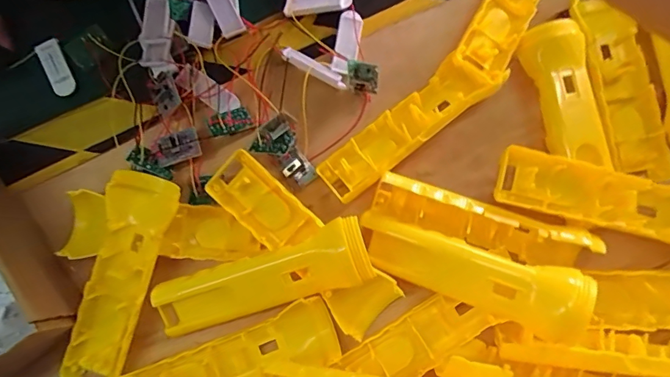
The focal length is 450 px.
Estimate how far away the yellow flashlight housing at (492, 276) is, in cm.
32.1
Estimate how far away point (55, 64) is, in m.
0.398
